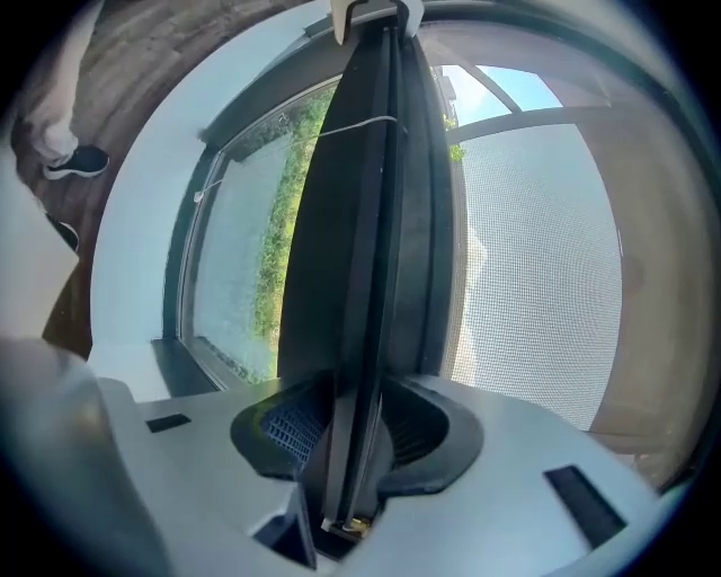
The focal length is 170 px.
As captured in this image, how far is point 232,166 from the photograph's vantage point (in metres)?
0.592

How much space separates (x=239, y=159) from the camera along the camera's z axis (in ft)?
1.936

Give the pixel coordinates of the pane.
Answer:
(242, 259)
